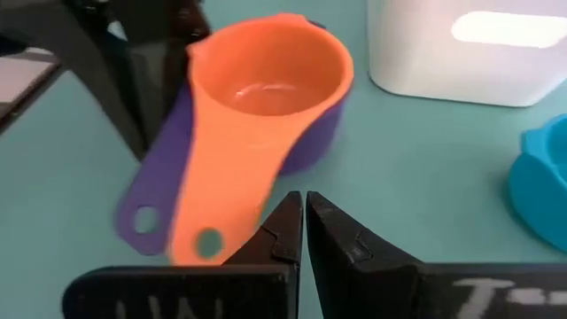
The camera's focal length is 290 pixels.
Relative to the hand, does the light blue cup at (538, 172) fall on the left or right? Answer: Right
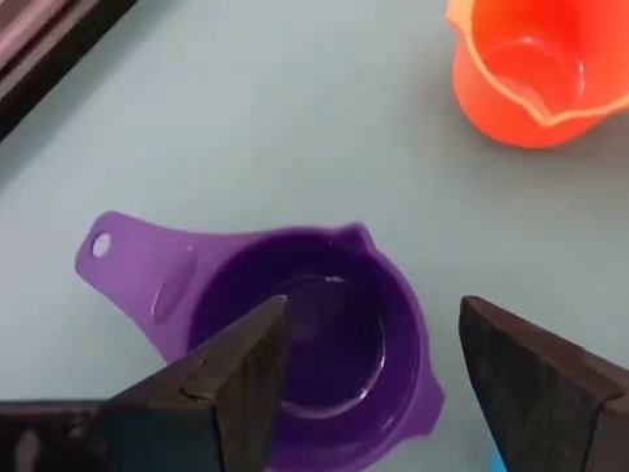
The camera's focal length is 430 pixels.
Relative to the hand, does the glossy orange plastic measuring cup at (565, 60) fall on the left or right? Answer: Right
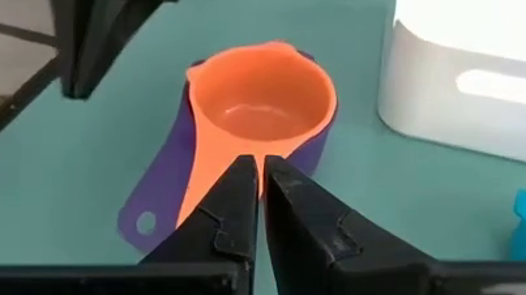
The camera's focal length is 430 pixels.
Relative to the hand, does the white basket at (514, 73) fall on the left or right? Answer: Right
